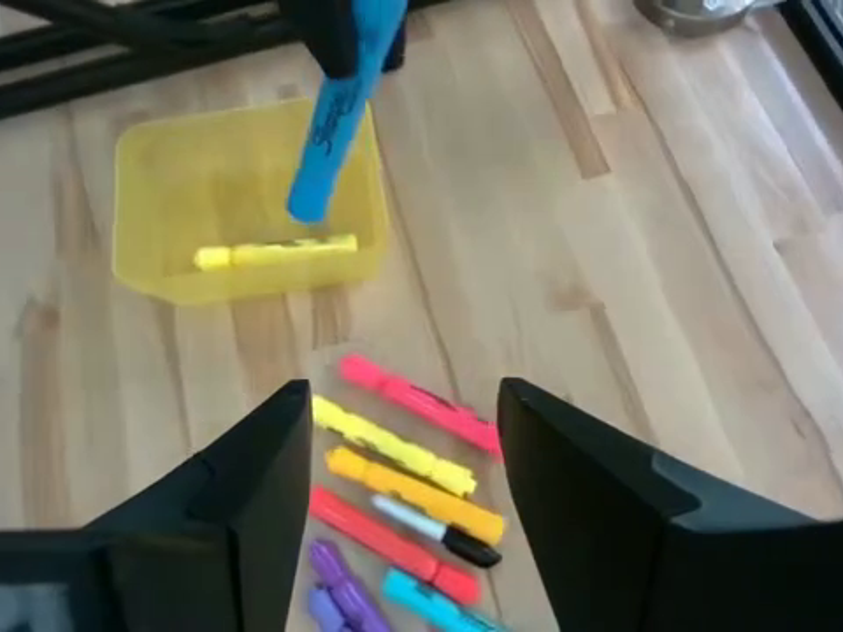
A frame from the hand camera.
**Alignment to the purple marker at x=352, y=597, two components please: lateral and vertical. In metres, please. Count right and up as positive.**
-0.017, -0.230

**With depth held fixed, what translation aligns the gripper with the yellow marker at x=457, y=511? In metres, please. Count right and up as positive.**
+0.049, -0.186

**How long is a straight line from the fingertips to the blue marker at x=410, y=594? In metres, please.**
0.280

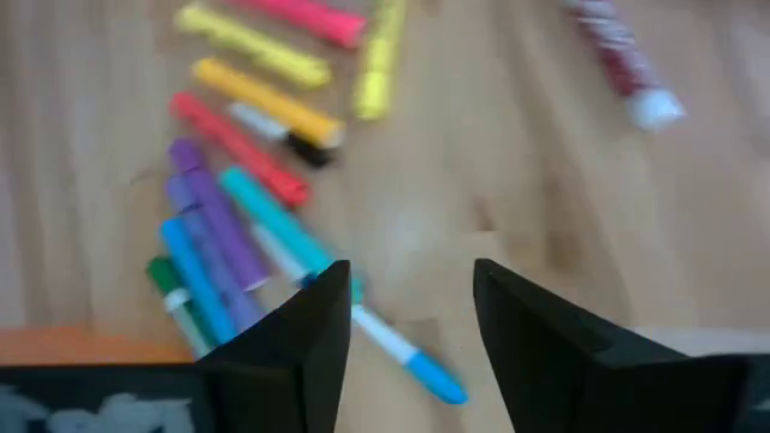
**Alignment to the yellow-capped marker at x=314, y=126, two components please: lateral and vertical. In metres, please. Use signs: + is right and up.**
-0.054, +0.020

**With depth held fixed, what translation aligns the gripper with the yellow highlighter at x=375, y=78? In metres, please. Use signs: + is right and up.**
-0.015, +0.049

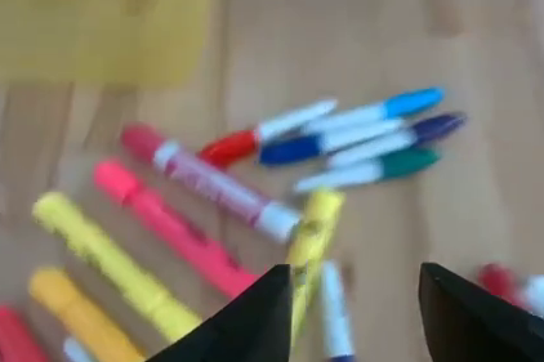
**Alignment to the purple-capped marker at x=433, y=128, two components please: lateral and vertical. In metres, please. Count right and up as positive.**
+0.056, +0.017

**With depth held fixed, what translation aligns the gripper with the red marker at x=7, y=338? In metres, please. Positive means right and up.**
-0.166, -0.072

